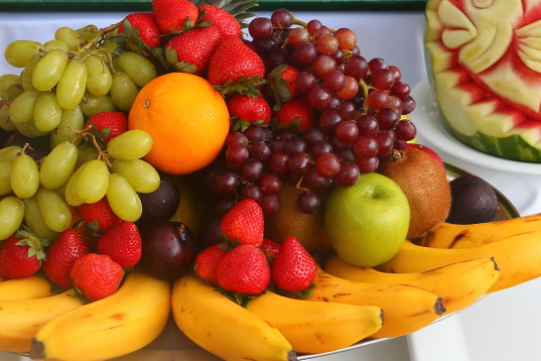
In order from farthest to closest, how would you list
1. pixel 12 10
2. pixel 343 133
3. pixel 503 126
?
pixel 12 10, pixel 503 126, pixel 343 133

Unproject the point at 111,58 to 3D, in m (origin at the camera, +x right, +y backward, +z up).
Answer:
(-0.15, -0.76, 0.11)

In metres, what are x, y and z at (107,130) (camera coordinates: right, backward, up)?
(-0.15, -0.73, 0.04)

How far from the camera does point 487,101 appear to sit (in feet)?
3.42

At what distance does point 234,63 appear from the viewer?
0.74m

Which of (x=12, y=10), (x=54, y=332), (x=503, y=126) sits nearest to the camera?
(x=54, y=332)

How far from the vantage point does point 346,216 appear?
2.40 ft

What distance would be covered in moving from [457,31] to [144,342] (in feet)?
1.94

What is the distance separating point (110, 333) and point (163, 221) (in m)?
0.15

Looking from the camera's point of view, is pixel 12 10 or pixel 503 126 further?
pixel 12 10

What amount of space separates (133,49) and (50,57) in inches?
3.7

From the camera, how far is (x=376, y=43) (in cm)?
139

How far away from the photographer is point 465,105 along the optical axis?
105 cm

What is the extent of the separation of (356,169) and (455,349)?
202 mm

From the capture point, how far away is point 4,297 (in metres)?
0.67

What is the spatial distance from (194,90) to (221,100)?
0.03 m

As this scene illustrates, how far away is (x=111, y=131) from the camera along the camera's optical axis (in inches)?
29.0

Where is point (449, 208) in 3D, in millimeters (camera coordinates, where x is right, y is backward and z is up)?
(177, -835, -27)

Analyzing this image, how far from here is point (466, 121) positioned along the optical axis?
106cm

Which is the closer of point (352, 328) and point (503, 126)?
point (352, 328)

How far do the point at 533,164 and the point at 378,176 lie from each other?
1.15 feet

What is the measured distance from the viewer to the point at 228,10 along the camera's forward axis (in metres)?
0.93
